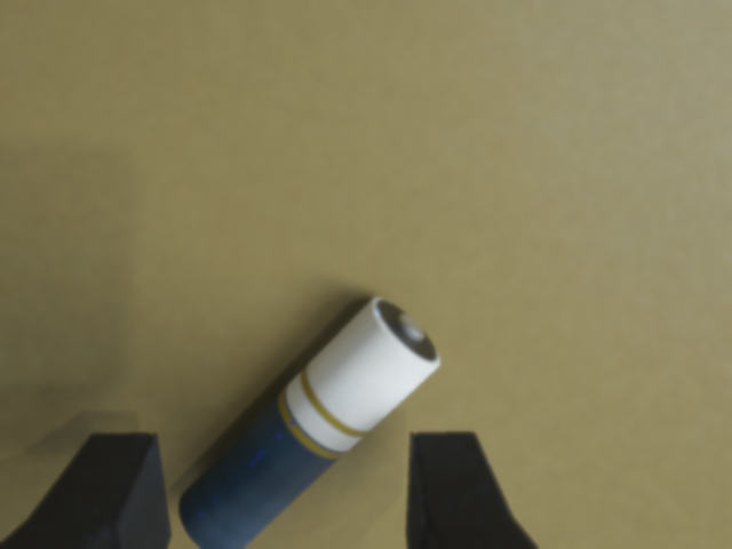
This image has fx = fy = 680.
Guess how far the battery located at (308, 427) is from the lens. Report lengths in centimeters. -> 10.3 cm.
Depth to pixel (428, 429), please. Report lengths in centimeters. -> 12.1 cm.
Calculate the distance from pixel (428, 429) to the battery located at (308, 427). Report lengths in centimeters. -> 2.7 cm.
